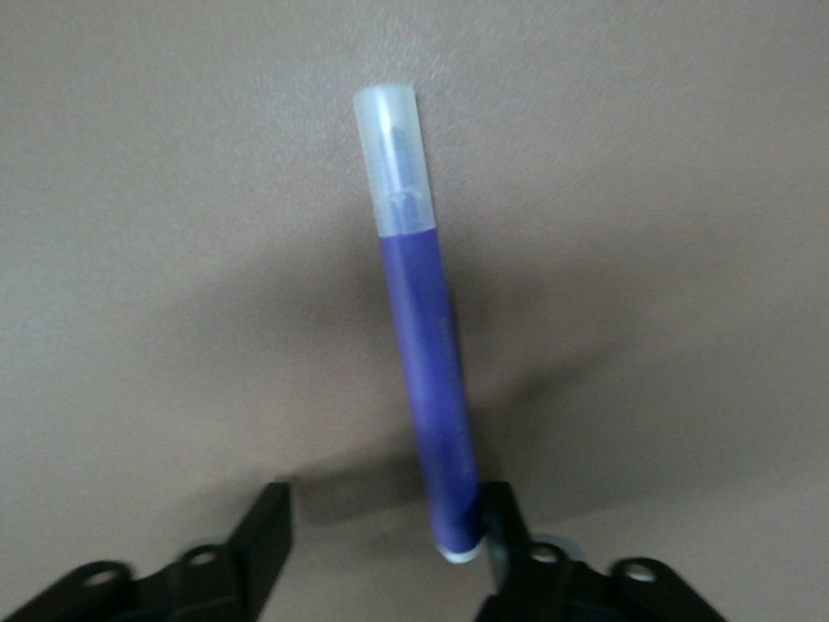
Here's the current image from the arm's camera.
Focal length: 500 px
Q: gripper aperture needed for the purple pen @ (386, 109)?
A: I'd put it at 15 mm.
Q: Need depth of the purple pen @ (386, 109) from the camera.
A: I'd say 117 mm.
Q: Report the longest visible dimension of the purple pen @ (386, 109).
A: Probably 130 mm.
